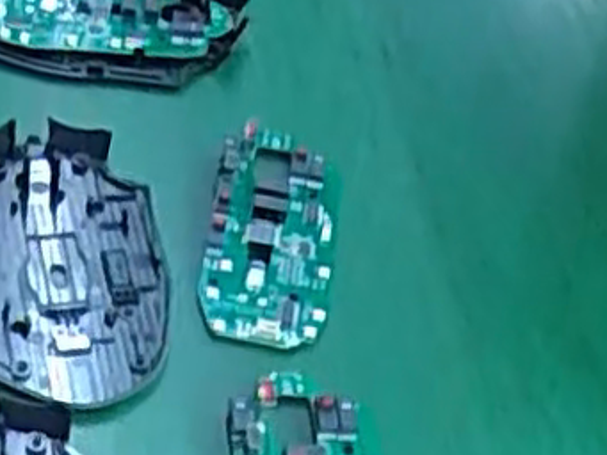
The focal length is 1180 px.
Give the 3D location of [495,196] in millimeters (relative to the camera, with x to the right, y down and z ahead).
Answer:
(72, -12, 465)

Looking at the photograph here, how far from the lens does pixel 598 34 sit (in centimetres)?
53.7

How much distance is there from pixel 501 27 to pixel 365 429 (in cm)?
22.8

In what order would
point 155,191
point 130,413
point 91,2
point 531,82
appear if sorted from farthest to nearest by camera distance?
1. point 531,82
2. point 91,2
3. point 155,191
4. point 130,413

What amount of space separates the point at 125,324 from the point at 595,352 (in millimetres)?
164

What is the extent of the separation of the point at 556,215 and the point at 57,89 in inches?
7.69

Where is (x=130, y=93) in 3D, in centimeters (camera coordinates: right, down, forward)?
(-6.6, -5.2, 45.0)

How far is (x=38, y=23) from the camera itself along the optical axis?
456mm

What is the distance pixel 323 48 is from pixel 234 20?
0.043 metres

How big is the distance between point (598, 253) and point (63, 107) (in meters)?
0.206

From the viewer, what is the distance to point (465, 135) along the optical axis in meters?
0.491

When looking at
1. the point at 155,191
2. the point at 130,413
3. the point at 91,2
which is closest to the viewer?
the point at 130,413

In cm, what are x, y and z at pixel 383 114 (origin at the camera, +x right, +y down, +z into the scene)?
(3.2, -4.6, 49.2)

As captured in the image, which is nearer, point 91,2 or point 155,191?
point 155,191

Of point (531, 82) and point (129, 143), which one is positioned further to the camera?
point (531, 82)

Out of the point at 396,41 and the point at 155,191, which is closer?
the point at 155,191

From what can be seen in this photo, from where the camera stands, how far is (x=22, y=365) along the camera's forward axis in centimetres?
36.9

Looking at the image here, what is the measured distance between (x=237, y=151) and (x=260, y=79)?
5.4cm

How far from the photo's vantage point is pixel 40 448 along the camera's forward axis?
0.349m

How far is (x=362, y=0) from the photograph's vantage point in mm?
536

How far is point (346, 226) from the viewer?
17.05 inches

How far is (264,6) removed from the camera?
0.501 m

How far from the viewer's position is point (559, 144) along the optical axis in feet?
1.625
